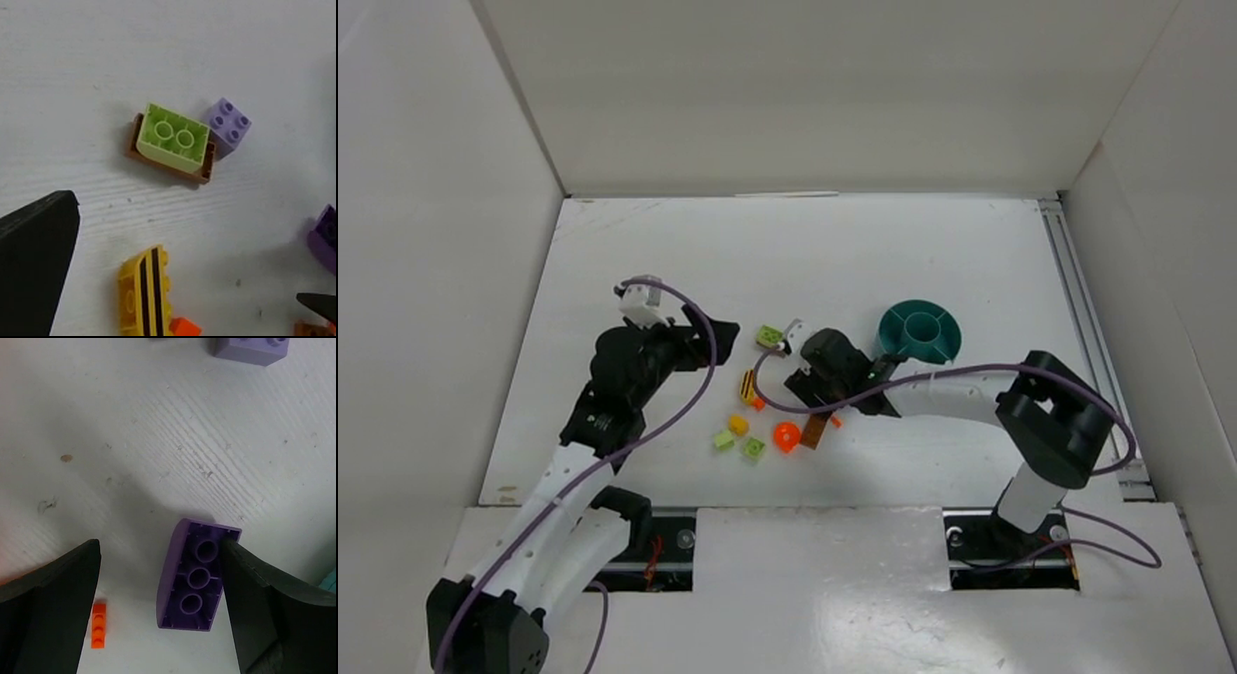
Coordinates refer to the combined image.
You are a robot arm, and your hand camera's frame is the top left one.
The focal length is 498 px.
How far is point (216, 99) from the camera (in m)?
0.407
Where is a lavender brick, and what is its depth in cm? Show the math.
Pixel: (227, 123)
Edge pixels: (206, 114), (239, 143)
Apparent span = √((239 - 206)² + (143 - 114)²) = 44 px
Real span ≈ 3.2 cm
Distance from the camera = focal length × real span / apparent span = 498 × 3.2 / 44 = 36.2 cm
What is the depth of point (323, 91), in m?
0.480
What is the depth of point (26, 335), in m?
0.117
